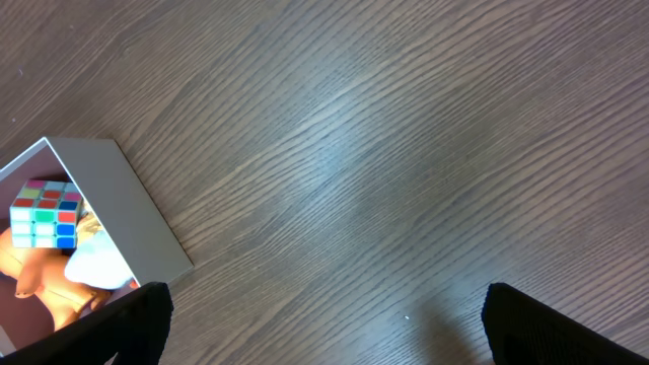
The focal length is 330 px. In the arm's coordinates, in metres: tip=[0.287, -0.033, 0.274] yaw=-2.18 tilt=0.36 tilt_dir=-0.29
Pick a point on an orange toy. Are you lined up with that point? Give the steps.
Orange toy: at (34, 265)
Spot straight below the gripper: (351, 189)
Gap right in the image ~ -0.350 m
Gap up in the image ~ -0.086 m
Image right, in the arm's axes = (cos(yaw), sin(yaw)) = (cos(-2.18), sin(-2.18)) = (-0.572, -0.820)
Image up, in the arm's axes = (-sin(yaw), cos(yaw)) = (0.820, -0.572)
Move = gap right * image right + gap up * image up = -0.350 * (-0.572, -0.820) + (-0.086) * (0.820, -0.572) = (0.130, 0.336) m
Goal = tip + move = (0.287, -0.033) + (0.130, 0.336) = (0.417, 0.303) m
Length of the move = sqrt(0.130**2 + 0.336**2) = 0.360 m
Lined up (within 0.02 m)? 0.360 >= 0.02, so no
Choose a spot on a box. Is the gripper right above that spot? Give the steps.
Box: at (86, 162)
Spot straight below the gripper: (351, 189)
Gap right in the image ~ -0.281 m
Gap up in the image ~ 0.030 m
Image right, in the arm's axes = (cos(yaw), sin(yaw)) = (cos(-2.18), sin(-2.18)) = (-0.572, -0.820)
Image up, in the arm's axes = (-sin(yaw), cos(yaw)) = (0.820, -0.572)
Move = gap right * image right + gap up * image up = -0.281 * (-0.572, -0.820) + 0.030 * (0.820, -0.572) = (0.185, 0.213) m
Goal = tip + move = (0.287, -0.033) + (0.185, 0.213) = (0.472, 0.180) m
Length of the move = sqrt(0.185**2 + 0.213**2) = 0.282 m
Lined up (within 0.02 m)? 0.282 >= 0.02, so no
